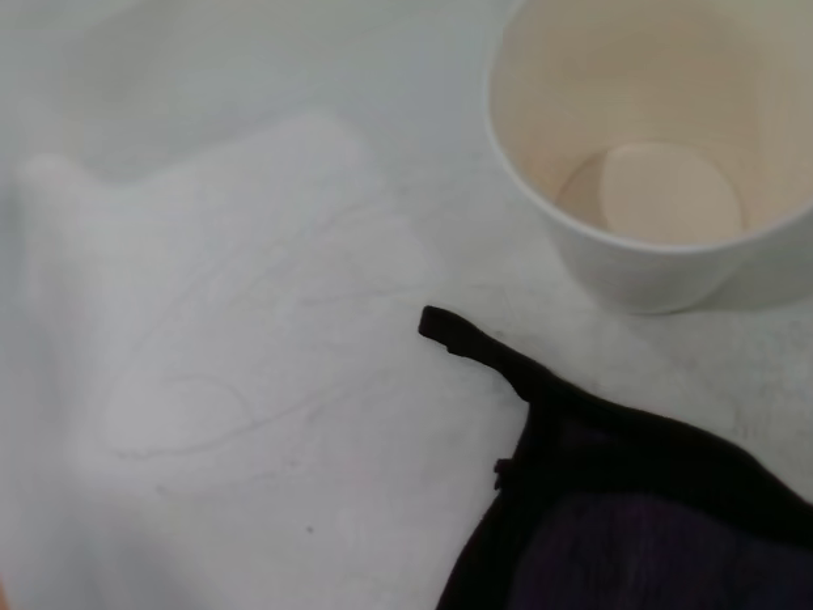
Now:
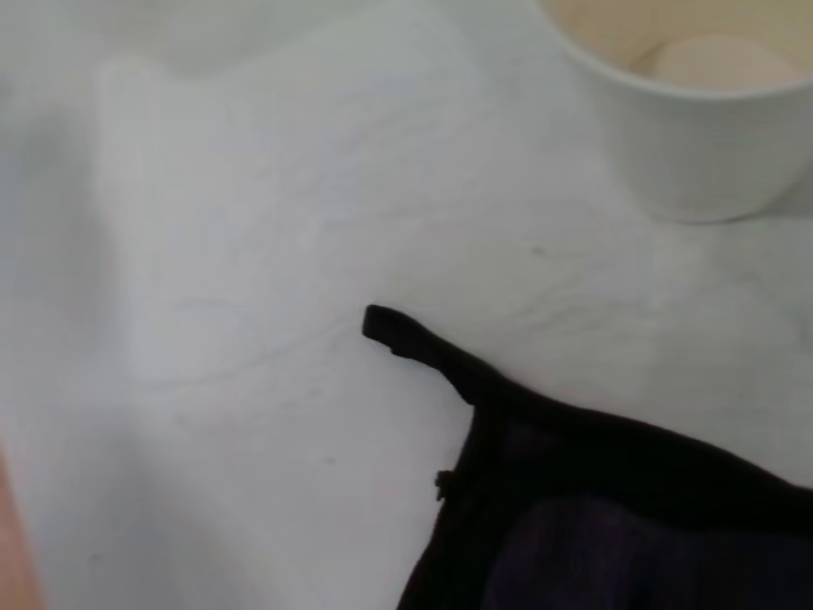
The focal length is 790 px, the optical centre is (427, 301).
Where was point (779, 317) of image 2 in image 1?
[713, 401]
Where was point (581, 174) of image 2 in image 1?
[542, 266]
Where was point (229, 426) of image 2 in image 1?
[218, 490]
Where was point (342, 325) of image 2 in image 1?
[325, 395]
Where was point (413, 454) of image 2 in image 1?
[391, 520]
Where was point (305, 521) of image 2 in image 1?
[291, 581]
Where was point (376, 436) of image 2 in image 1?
[357, 502]
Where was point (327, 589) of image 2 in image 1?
out of view
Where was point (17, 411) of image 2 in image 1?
out of view
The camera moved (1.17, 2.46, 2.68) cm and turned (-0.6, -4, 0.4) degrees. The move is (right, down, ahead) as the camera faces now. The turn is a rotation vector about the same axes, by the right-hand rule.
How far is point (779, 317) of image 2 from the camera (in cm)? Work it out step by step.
In image 1: (713, 401)
Lens distortion: small
Without the rotation = (713, 401) rotated by (0.6, 4, -0.4) degrees = (777, 393)
Parallax in y = 393 - 317 = 76 px
Pixels from centre = 393 - 301 = 92 px
Depth = (focal length * move down - pixels from centre * move ahead) / parallax = (790 * 2.46 - 92 * 2.68) / 76 = (1943.4 - 246.56) / 76 = 1696.84 / 76 = 22.3 cm
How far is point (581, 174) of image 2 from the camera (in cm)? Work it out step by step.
In image 1: (542, 266)
Lens distortion: small
Without the rotation = (542, 266) rotated by (0.6, 4, -0.4) degrees = (599, 256)
Parallax in y = 256 - 174 = 82 px
Pixels from centre = 256 - 301 = -45 px
Depth = (focal length * move down - pixels from centre * move ahead) / parallax = (790 * 2.46 - (-45) * 2.68) / 82 = (1943.4 - (-120.6)) / 82 = 2064 / 82 = 25.2 cm
